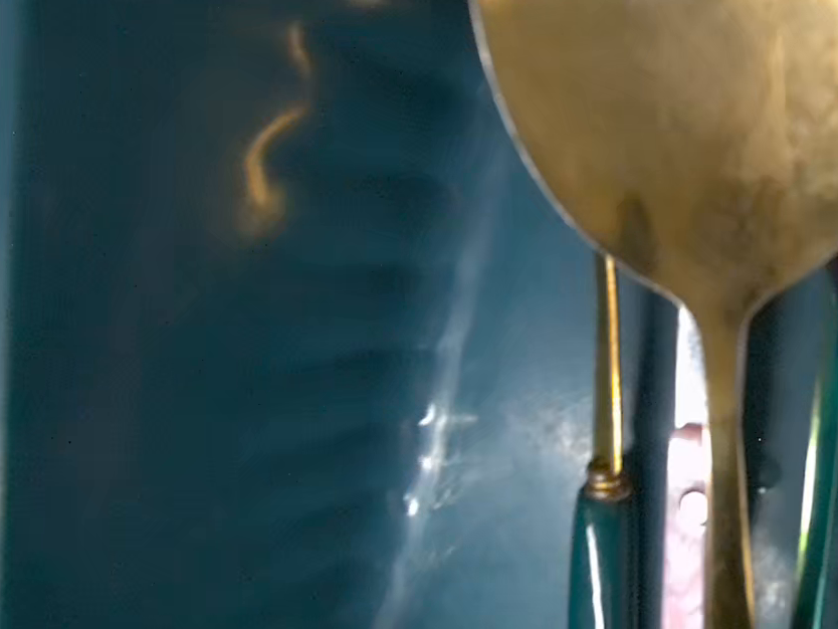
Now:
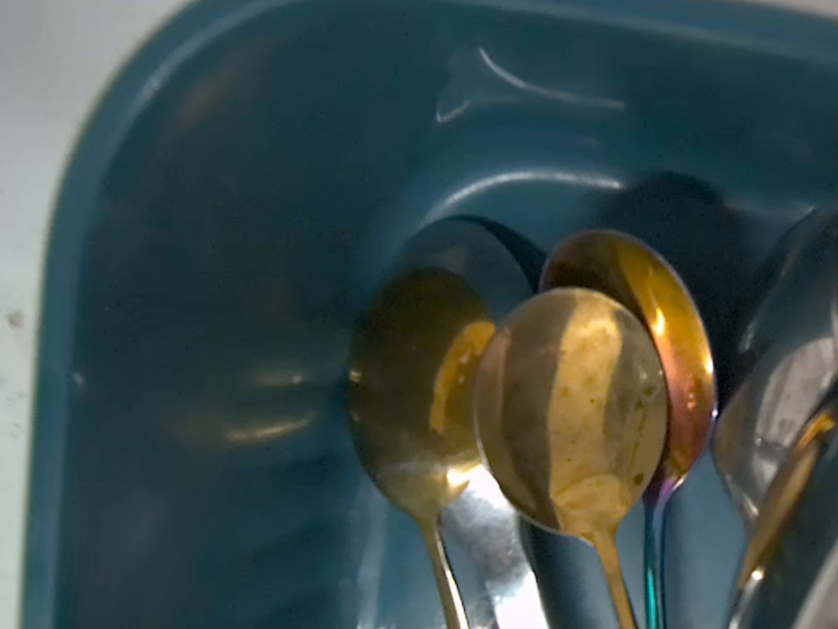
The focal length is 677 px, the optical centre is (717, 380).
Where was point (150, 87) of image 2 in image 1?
out of view
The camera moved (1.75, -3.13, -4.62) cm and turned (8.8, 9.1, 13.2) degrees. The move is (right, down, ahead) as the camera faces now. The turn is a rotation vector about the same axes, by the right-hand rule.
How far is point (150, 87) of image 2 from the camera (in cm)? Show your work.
Same point in image 1: out of view, so can't triangulate
Depth by eye ≈ 9.8 cm
